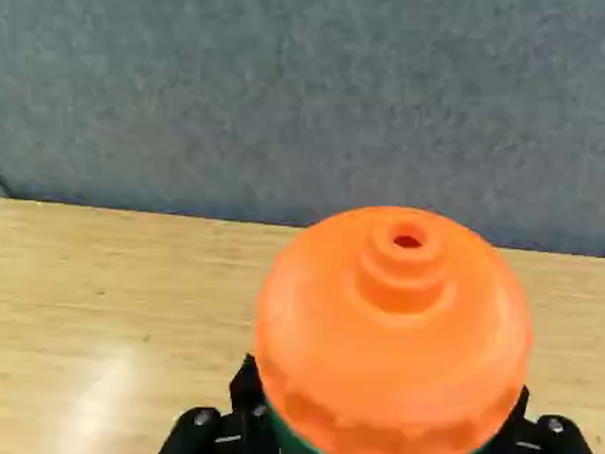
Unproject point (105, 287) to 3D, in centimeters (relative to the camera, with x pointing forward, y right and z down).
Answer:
(39.6, -19.6, 6.4)

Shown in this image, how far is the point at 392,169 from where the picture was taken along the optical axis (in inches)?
15.15

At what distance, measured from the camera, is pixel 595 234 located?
1.207 ft

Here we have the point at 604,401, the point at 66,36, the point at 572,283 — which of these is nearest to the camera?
the point at 604,401

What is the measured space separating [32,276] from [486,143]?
492 millimetres

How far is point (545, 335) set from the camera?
293 mm

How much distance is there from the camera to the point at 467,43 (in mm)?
291

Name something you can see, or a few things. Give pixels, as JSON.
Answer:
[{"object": "green bottle", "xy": [386, 389]}, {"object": "orange cap", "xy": [392, 319]}]

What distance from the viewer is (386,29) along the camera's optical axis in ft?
0.994

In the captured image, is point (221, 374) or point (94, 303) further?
point (94, 303)

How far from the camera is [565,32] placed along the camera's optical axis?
0.863 ft

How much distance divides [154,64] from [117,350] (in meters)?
0.268

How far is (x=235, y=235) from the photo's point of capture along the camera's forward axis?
43.8cm

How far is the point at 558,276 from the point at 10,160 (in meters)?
0.675

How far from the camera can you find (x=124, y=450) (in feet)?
0.889

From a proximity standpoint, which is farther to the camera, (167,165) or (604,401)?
(167,165)

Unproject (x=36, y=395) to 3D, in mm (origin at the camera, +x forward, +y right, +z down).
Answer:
(314, -213, 139)

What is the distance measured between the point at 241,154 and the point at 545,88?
1.045 feet
